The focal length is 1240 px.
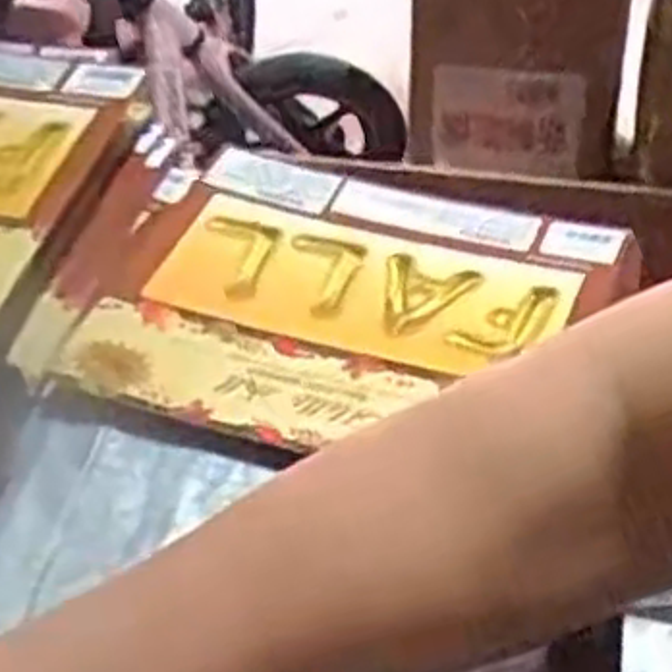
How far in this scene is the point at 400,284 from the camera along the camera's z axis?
0.514 m

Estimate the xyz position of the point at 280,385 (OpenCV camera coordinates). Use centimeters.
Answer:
(-2.1, 1.9, 47.6)

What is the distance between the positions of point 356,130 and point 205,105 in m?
0.241

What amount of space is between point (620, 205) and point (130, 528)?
1062 mm

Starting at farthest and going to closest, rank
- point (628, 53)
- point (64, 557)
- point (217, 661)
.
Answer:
point (628, 53) → point (64, 557) → point (217, 661)

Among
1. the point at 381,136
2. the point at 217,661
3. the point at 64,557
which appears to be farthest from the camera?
the point at 381,136

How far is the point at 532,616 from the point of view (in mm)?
338

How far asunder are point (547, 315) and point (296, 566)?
0.694ft

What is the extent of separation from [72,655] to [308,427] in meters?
0.151

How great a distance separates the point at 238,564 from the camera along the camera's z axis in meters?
0.329

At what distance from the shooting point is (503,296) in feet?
1.670

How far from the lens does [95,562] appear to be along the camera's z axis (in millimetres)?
431

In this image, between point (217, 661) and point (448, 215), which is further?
point (448, 215)

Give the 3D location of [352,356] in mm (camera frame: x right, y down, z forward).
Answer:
(6, 8, 486)

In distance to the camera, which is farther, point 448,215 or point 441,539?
point 448,215

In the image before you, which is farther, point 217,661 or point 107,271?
point 107,271

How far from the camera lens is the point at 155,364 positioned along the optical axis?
0.488m

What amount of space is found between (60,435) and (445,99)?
107.5cm

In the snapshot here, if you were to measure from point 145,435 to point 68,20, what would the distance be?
1.144 m

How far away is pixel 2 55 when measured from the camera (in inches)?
22.75

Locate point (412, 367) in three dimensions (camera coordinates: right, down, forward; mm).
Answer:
(30, 12, 482)

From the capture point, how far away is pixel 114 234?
0.546 meters

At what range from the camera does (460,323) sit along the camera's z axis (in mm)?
499
